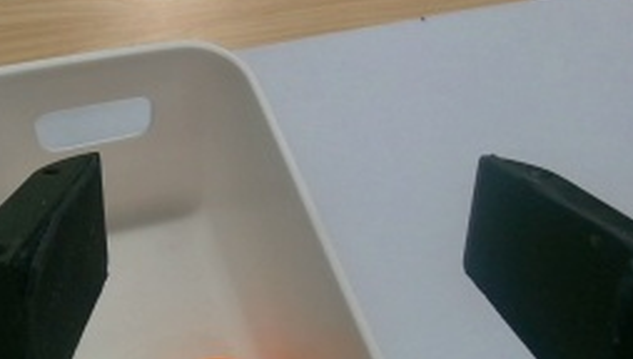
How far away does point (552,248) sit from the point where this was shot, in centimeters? Close to 8.8 centimeters.
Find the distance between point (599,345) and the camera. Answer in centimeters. 8.0 centimeters.
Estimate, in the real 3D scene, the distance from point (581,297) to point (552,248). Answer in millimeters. I'd say 8 millimeters.
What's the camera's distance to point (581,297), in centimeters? It's roughly 8.3 centimeters from the lens.
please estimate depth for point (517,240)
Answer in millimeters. That's 95 millimeters.
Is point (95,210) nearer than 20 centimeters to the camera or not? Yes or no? yes
